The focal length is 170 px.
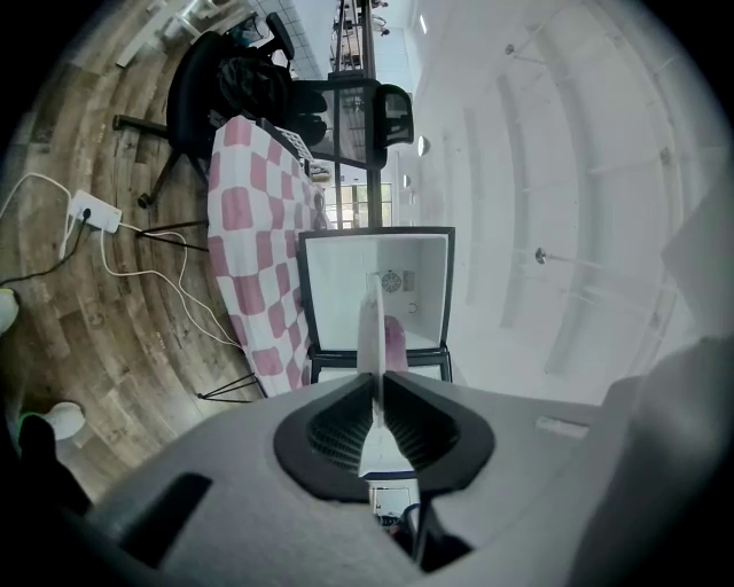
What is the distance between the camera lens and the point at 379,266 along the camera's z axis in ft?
2.312

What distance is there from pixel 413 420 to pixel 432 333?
1.867ft

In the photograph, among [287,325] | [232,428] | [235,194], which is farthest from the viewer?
[287,325]

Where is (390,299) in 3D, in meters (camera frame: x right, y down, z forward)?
(0.089, 0.033, 0.747)

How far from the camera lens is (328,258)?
2.284 feet

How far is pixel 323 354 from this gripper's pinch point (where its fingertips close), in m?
0.506

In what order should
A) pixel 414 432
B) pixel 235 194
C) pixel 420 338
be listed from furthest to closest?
pixel 420 338 → pixel 235 194 → pixel 414 432

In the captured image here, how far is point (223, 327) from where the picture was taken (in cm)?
91.7

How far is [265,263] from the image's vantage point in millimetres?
362

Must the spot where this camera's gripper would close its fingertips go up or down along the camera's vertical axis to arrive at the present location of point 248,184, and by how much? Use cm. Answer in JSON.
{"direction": "up", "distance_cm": 27.5}

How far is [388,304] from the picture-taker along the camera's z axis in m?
0.753

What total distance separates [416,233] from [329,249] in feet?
1.206

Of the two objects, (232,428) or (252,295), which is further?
(252,295)

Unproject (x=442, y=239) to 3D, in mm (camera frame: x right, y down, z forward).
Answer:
(217, -161, 488)

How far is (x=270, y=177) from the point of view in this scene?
0.347m

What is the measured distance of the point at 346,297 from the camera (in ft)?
2.459

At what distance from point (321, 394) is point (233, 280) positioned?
0.362m

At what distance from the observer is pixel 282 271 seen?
44.0 centimetres

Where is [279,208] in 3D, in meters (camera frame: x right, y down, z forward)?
(-0.242, -0.225, 0.404)

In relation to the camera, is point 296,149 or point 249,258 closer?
point 249,258

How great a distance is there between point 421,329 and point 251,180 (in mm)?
699

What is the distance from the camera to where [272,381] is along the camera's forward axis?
0.390m

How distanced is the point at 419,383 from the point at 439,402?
0.067ft

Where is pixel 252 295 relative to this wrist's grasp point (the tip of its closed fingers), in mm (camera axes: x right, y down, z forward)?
(-257, -47, 217)

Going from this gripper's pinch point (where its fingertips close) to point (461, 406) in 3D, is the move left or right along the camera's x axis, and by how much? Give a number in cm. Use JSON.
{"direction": "right", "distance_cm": 2.9}

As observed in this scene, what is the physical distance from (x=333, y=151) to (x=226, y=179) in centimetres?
55.9

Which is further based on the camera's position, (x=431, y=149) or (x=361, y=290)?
(x=431, y=149)
